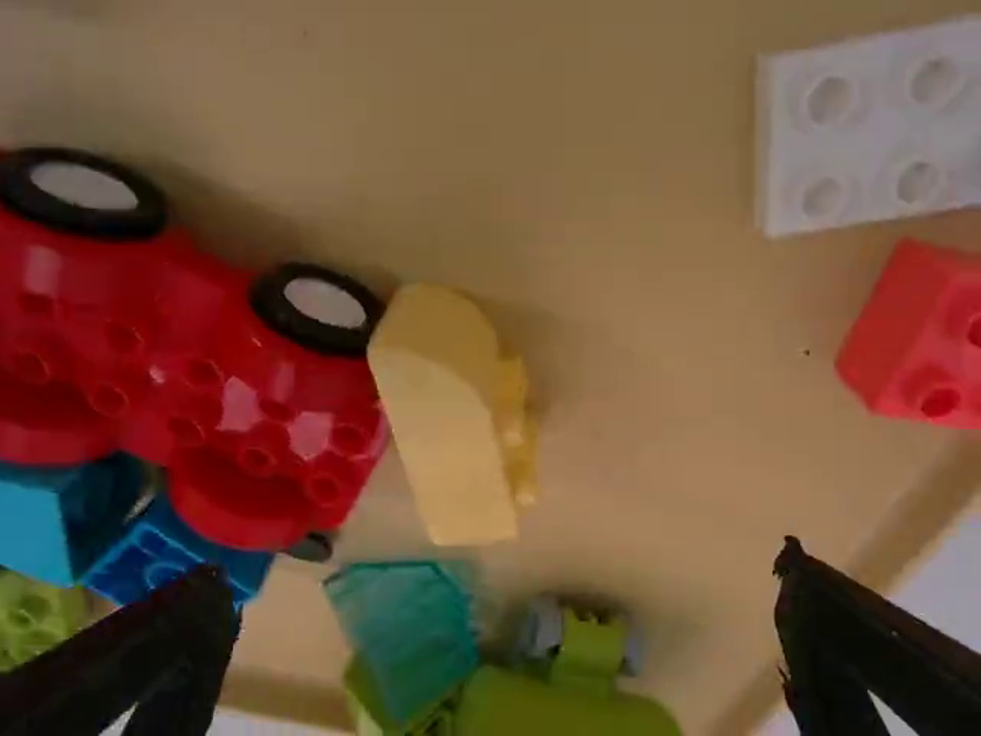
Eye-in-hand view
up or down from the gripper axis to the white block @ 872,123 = up
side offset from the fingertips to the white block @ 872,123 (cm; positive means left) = -7
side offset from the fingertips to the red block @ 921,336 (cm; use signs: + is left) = -8
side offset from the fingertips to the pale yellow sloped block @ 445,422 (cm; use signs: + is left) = 1
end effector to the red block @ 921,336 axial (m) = 0.04
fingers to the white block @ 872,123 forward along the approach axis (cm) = 5
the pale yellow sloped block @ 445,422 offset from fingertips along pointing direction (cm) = 3
